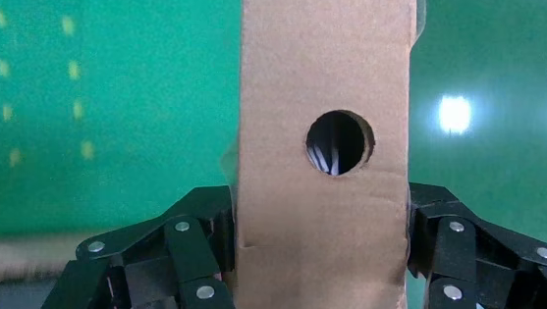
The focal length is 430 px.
Distance of the surface at column 449, row 208 from the lens (centimeters)? Leave out the unit.
Answer:
12.6
how far away is the surface at column 521, row 269 from the camera in this shot
Answer in centimeters. Leave out the unit.
Answer:
10.4
Give me the range from the camera to the surface at column 324, row 44. Answer in centimeters. Leave out the unit.
Answer:
12.4
